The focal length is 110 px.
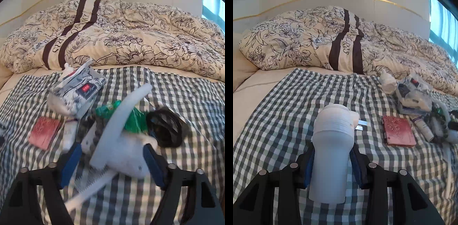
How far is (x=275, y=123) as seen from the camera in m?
0.169

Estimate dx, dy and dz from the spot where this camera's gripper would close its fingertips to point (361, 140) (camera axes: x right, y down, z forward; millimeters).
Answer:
(41, 2, 38)

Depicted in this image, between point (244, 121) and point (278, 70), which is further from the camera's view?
point (278, 70)

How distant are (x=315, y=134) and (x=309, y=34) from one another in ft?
1.906

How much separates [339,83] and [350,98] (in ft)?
0.265

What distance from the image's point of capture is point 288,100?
0.221 m

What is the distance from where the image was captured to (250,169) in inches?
3.80

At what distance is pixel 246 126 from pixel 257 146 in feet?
0.227

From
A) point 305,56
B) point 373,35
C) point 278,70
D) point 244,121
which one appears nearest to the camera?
point 244,121

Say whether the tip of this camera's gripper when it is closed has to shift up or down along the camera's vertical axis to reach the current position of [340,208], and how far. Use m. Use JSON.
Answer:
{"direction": "down", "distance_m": 0.073}

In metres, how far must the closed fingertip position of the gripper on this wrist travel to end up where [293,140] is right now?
0.072

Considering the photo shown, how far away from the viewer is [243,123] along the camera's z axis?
15.8cm

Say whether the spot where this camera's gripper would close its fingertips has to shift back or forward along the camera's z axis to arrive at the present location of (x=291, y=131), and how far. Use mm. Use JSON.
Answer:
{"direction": "forward", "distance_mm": 36}

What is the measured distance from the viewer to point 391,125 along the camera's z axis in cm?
19.5

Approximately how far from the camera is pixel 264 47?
1.071 feet

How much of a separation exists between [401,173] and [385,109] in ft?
0.589

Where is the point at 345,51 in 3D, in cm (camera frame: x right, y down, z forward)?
(0.6, -22.8, 35.1)

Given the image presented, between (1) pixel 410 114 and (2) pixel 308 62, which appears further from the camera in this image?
(2) pixel 308 62

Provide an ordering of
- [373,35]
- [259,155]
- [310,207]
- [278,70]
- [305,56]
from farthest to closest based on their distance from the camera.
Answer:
1. [373,35]
2. [278,70]
3. [305,56]
4. [259,155]
5. [310,207]

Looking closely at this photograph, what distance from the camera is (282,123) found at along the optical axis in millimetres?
172

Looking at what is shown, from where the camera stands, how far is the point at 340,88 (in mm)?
266

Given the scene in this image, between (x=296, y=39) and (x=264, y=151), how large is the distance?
52.9cm

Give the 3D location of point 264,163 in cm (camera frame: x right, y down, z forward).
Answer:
(-11.9, 7.5, 11.2)

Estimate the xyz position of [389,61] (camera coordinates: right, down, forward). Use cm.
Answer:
(16.6, -18.9, 33.7)

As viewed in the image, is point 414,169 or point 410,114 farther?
point 410,114

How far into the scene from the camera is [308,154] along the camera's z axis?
83mm

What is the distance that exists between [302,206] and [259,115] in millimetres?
197
